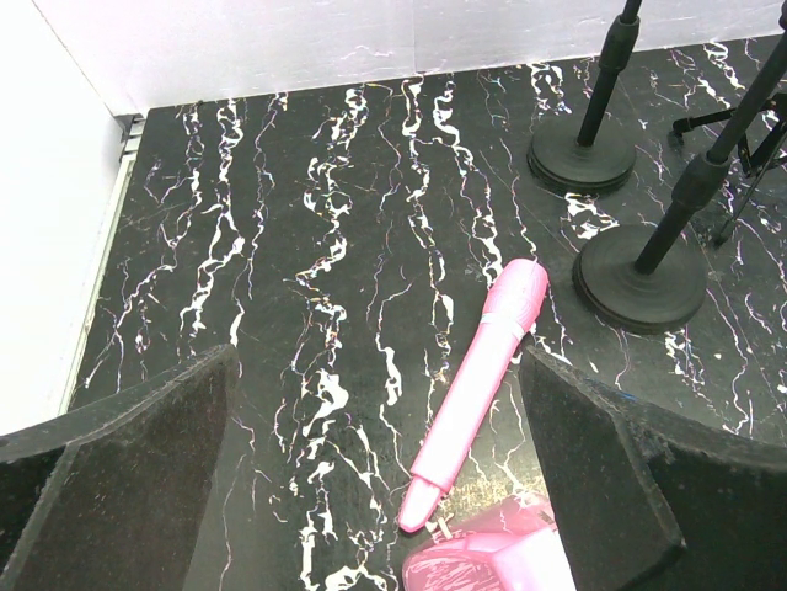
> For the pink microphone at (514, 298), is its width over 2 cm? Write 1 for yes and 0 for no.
1
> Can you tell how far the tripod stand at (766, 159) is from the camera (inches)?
The depth is 17.4 in.
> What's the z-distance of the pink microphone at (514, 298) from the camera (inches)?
15.5 in, roughly.
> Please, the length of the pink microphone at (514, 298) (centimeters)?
Roughly 23.2 cm.
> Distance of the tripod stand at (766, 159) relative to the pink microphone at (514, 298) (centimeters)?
Just about 28.5 cm.
